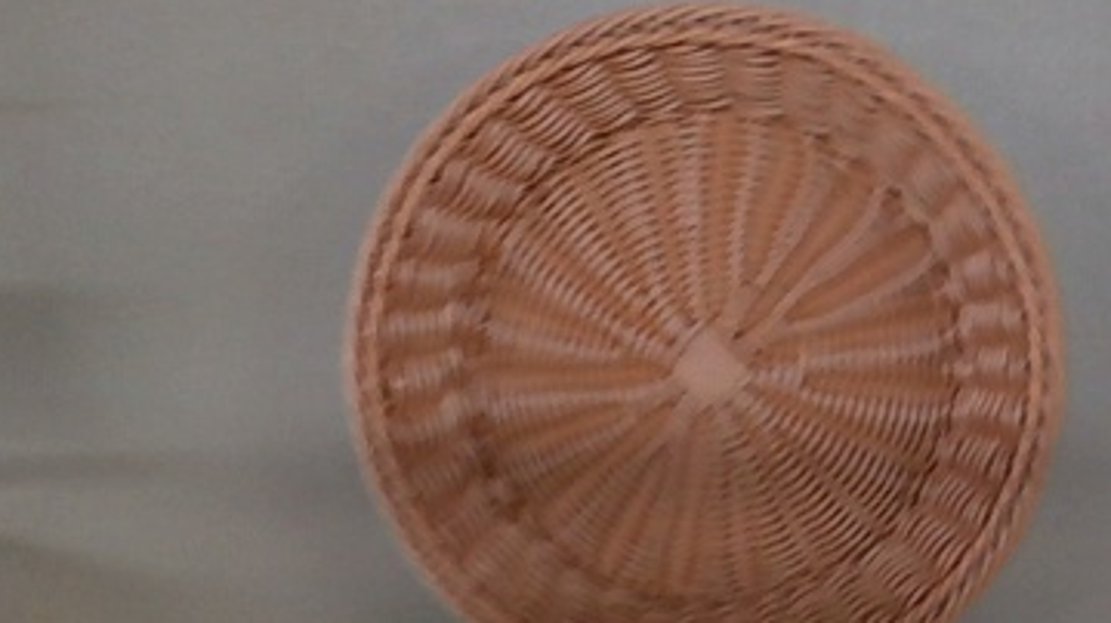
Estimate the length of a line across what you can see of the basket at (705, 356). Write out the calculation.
Actual size ≈ 28.7 cm
Opposite edges: (350, 357), (1060, 357)
Apparent size = 1060 - 350 = 710 px
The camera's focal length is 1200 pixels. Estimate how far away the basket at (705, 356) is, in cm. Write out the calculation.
Depth = focal length · actual size / apparent size = 1200 · 28.7 / 710 = 48.5 cm
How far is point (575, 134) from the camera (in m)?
0.502
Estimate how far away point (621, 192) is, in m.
0.515
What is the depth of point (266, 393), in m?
0.552
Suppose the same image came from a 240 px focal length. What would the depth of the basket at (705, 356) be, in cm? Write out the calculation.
Depth = focal length · actual size / apparent size = 240 · 28.7 / 710 = 9.7 cm
